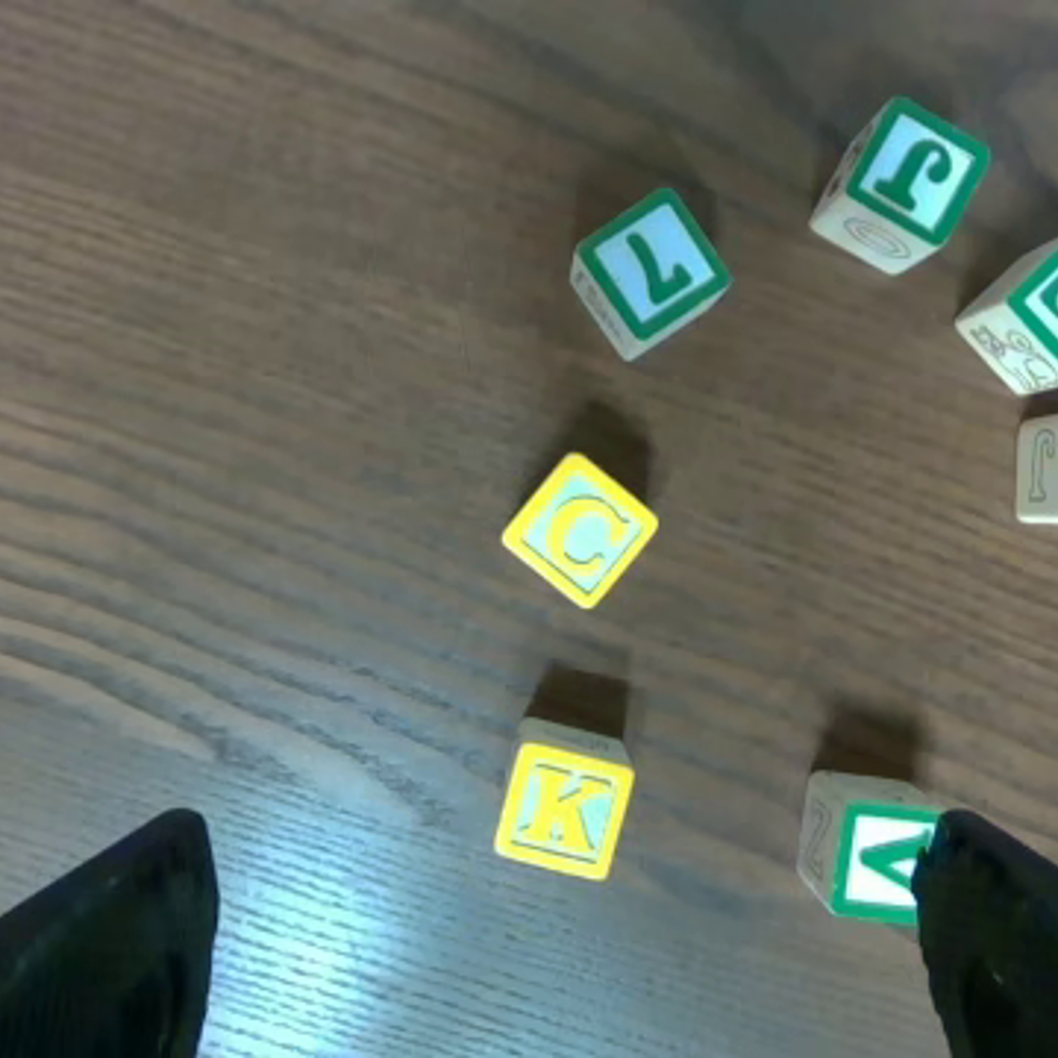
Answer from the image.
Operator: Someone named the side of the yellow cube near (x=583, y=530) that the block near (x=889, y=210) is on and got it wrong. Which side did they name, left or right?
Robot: left
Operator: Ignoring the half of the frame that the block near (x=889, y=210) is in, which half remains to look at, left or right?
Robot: left
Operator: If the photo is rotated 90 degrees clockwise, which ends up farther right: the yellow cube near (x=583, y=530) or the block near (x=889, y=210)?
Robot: the block
